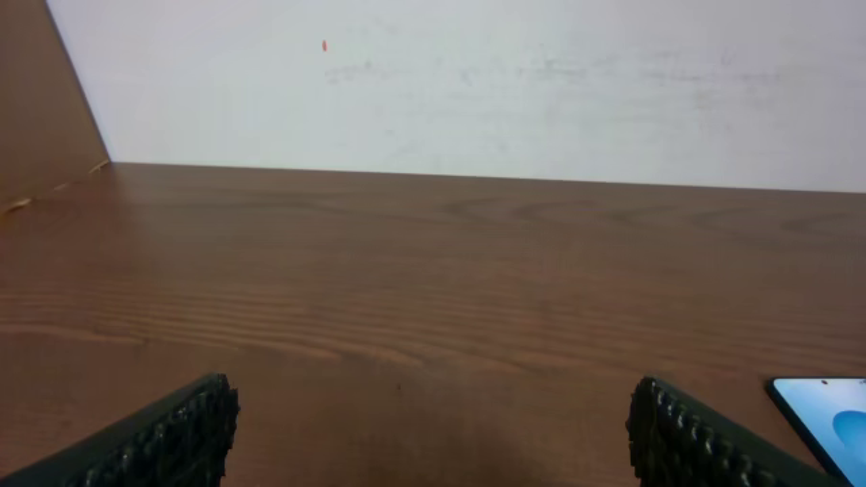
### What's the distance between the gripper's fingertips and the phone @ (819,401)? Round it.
32 centimeters.

